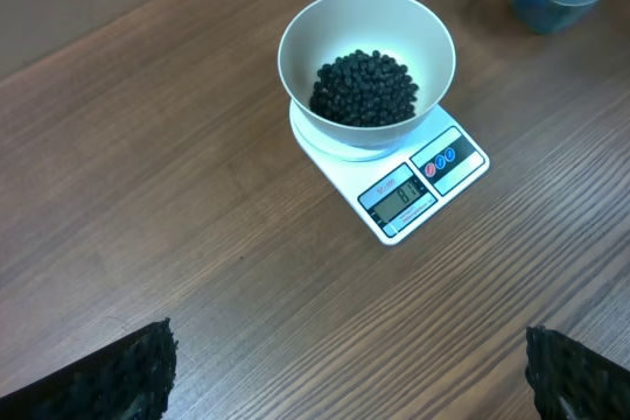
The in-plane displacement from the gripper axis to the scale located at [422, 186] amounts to 7 cm to the right and 8 cm down.
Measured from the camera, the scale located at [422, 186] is 40 cm away.
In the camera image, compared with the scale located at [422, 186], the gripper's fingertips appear lower.
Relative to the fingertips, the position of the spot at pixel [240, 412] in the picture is lower.
